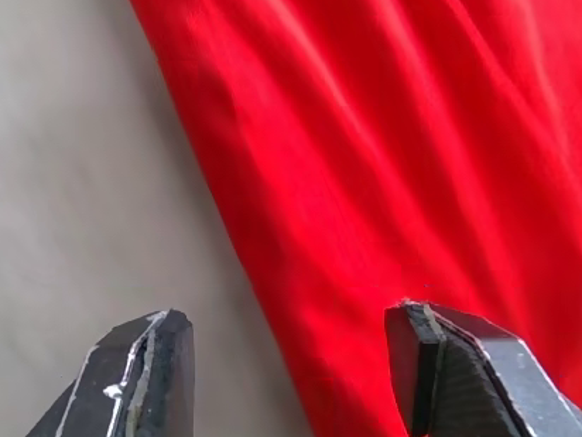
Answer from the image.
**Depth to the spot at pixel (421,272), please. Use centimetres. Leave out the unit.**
12.2

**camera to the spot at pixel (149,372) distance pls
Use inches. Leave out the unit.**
2.7

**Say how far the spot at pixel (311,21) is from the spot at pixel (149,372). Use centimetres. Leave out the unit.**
8.2

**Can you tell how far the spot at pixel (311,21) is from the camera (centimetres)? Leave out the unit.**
12.0

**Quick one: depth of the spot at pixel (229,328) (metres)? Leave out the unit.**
0.108

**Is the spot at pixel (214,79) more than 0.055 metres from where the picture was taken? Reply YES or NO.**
YES

